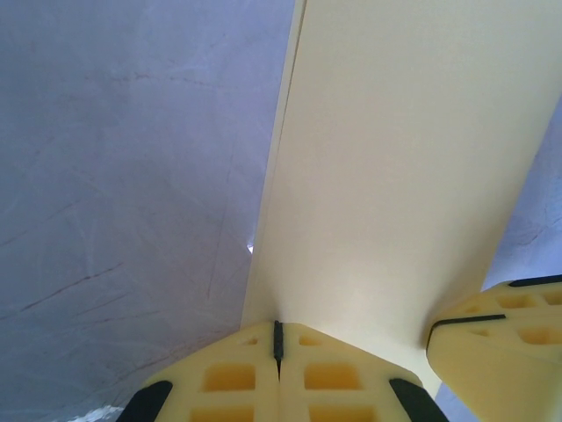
What distance separates pixel 355,158 from the camera in cm? Just the number. -> 8.9
Quick one: depth of pixel 532,352 in cm? Just the number. -> 9.0
What's the camera depth reading for pixel 491,170 in cm? Just the number. -> 13.0
Is pixel 29,250 farther from the camera than pixel 471,13, or is it the other way around? -> pixel 471,13
Can you tell how far pixel 349,32 is from the camera in cm? Just the number. -> 7.5
please estimate depth for pixel 41,393
I need it in cm. Just the number. -> 6.5
Pixel 532,352 to pixel 471,13, how far in cm? Just the number. -> 9.4
